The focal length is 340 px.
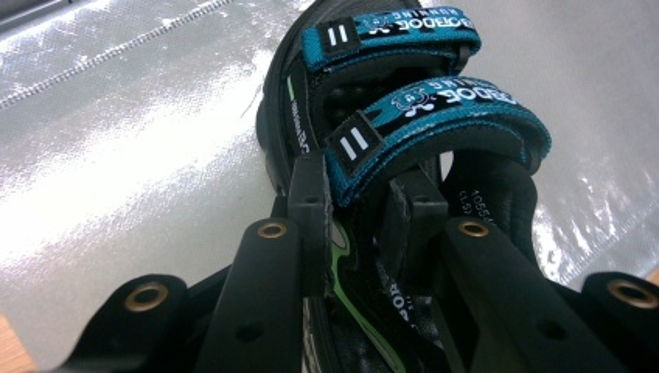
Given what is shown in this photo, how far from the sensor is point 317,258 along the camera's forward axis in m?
0.083

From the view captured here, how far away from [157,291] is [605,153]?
40.3cm

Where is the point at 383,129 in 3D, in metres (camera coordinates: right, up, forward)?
(0.014, 0.015, 0.091)

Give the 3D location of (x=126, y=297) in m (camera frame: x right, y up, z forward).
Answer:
(-0.037, -0.020, 0.061)

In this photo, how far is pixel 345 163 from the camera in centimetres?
9.7

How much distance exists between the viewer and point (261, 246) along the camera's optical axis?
0.072m

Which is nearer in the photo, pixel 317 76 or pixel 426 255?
pixel 426 255

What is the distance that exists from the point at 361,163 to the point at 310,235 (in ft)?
0.080

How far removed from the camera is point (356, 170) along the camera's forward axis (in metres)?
0.093

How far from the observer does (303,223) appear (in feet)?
0.269

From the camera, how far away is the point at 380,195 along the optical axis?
0.096 meters

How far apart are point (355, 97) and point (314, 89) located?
0.053ft

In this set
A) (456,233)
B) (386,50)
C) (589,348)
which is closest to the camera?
(589,348)

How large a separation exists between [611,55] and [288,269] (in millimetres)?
429

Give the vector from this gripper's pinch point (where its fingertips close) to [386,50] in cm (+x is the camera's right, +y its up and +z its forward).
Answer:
(1.4, 4.2, 0.6)

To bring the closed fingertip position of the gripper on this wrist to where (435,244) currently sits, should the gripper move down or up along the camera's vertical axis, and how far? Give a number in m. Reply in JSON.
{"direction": "down", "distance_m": 0.019}

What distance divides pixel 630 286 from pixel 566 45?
1.170ft

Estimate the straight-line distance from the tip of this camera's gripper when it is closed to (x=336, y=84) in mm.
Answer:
34

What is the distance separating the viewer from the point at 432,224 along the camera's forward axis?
8.2 centimetres

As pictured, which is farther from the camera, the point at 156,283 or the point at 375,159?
the point at 375,159

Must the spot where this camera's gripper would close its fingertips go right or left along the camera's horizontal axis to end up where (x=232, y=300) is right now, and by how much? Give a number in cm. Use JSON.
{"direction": "left", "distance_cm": 2.2}

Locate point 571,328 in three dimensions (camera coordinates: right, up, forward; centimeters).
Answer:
(3.7, -2.2, 5.1)

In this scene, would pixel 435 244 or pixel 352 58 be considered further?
pixel 352 58

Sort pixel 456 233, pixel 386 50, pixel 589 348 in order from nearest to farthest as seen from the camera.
pixel 589 348, pixel 456 233, pixel 386 50

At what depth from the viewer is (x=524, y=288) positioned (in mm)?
59

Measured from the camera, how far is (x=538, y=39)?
0.324 m

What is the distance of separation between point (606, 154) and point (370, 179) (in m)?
0.349
